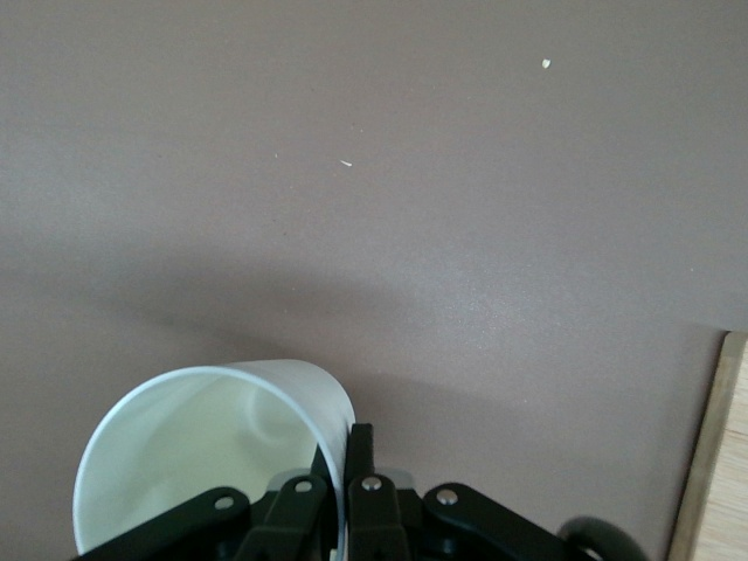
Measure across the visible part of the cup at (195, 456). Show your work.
Physical span ≈ 7.6 cm
Endpoints: (83, 455), (343, 459)
Span in the image = sqrt((343 - 83)^2 + (459 - 455)^2) = 260 px
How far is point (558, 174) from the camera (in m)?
0.240
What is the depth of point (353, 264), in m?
0.237
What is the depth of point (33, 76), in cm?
23.9
